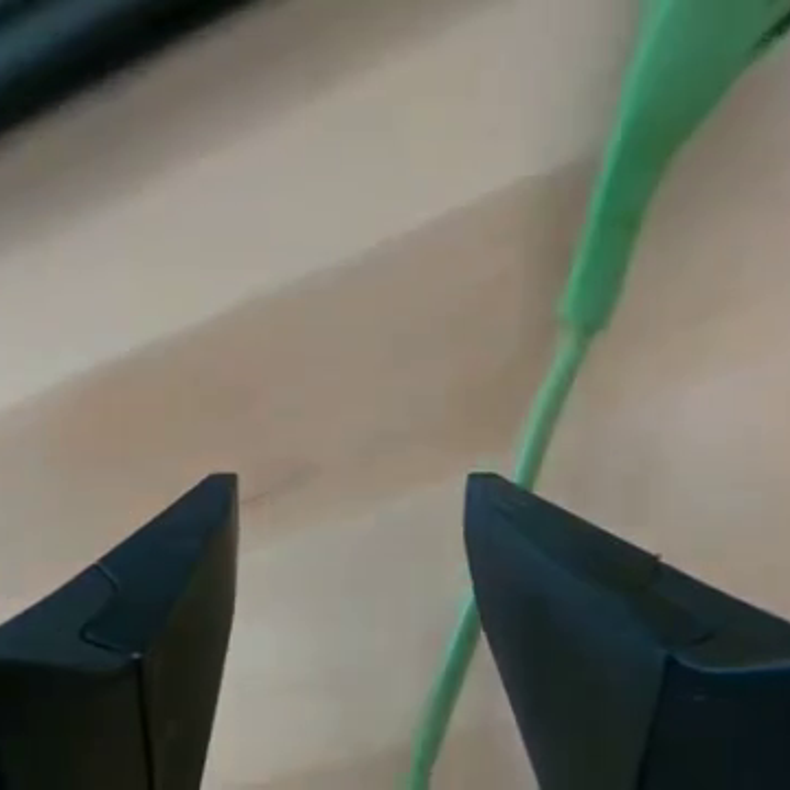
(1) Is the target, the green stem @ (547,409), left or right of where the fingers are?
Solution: right
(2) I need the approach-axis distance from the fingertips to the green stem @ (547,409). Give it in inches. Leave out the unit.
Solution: 0.9
